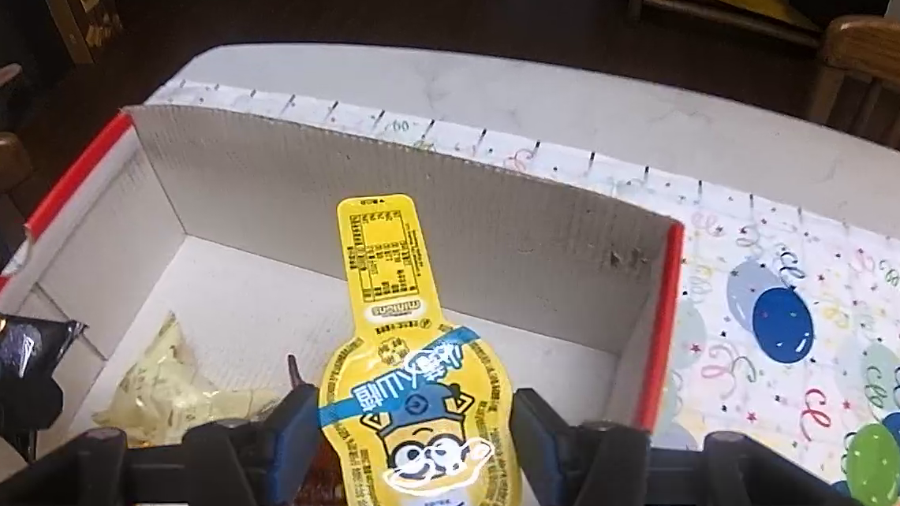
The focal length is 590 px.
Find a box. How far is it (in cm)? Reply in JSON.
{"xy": [431, 191], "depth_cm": 25.3}
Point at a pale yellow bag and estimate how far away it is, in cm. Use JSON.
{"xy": [171, 388], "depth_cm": 24.7}
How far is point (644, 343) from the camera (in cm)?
20.3
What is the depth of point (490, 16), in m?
1.818
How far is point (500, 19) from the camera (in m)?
1.806
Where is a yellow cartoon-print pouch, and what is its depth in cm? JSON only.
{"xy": [423, 435], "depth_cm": 14.0}
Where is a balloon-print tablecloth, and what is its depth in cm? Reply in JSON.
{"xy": [864, 356], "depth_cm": 27.5}
